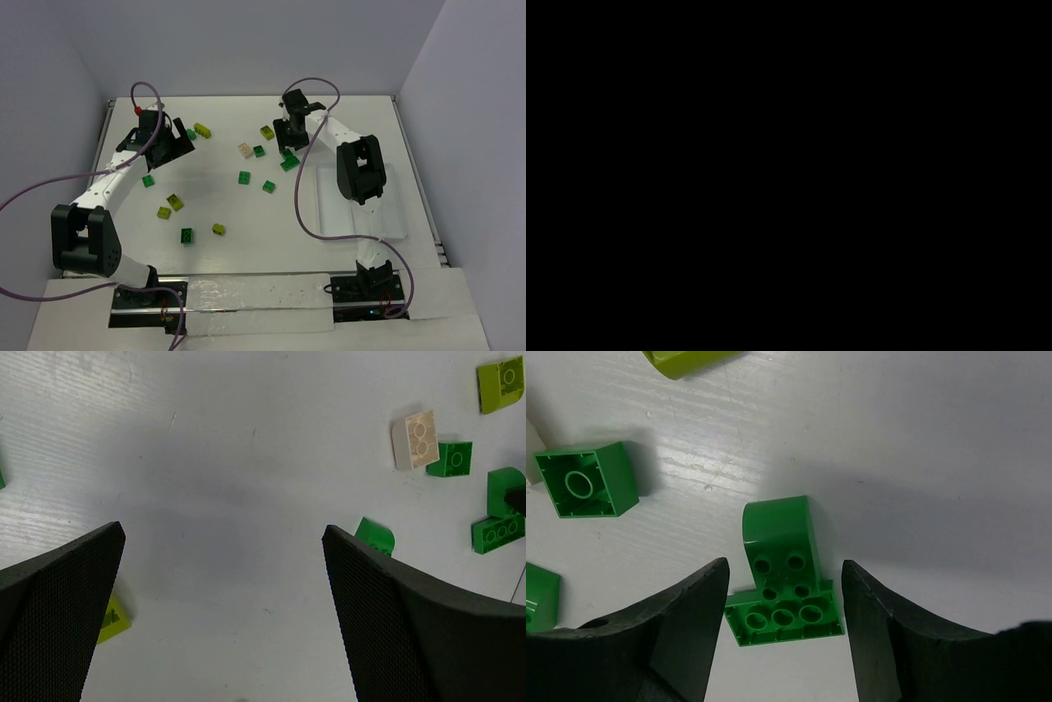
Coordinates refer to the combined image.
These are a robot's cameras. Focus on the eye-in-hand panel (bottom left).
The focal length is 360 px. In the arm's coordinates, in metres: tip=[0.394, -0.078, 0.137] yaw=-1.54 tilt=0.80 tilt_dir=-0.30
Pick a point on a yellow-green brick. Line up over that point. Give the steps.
Yellow-green brick: at (114, 617)
Spot straight below the gripper: (176, 488)
Offset right in the picture ≈ -0.049 m
Offset up in the picture ≈ -0.092 m
Picture right, in the arm's axes = (cos(yaw), sin(yaw)) = (cos(-1.54), sin(-1.54)) = (0.031, -1.000)
Picture up, in the arm's axes = (-sin(yaw), cos(yaw)) = (1.000, 0.031)
Move = offset right × picture right + offset up × picture up = -0.049 × (0.031, -1.000) + (-0.092) × (1.000, 0.031) = (-0.094, 0.046) m
Goal = tip + move = (0.394, -0.078) + (-0.094, 0.046) = (0.300, -0.032) m
Length of the move = √((-0.094)² + 0.046²) = 0.105 m
Lined up before moving (within 0.02 m)? 0.105 ≥ 0.02, so no
